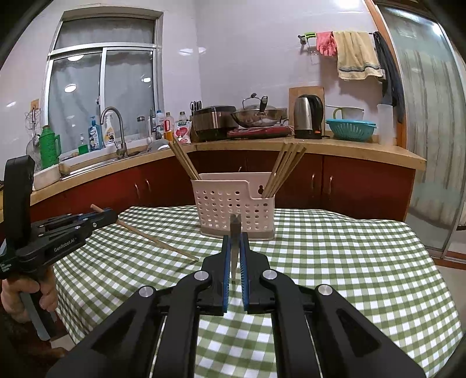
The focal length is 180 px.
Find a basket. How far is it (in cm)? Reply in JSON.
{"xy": [220, 194], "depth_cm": 38.0}
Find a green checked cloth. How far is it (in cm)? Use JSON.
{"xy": [376, 263], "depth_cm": 25.8}
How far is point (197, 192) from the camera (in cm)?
40.2
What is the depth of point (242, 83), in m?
1.281
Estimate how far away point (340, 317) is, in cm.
4.8
